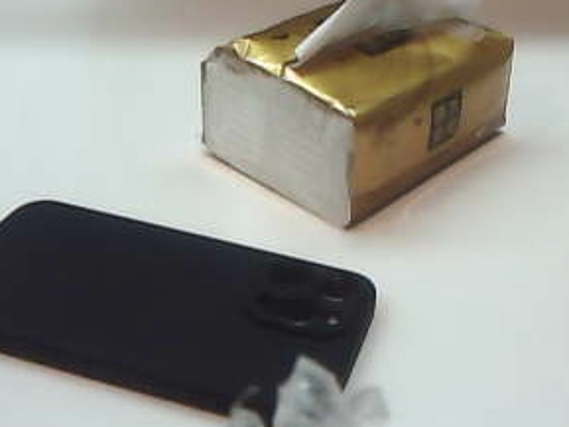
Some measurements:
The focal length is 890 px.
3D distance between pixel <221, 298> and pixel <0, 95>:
8.9 inches
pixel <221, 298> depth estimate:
13.9 inches
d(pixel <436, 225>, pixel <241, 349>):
4.9 inches
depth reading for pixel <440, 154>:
17.4 inches
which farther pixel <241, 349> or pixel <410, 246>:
pixel <410, 246>
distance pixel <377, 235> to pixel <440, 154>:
2.5 inches
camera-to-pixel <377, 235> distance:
16.0 inches
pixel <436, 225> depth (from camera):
16.3 inches
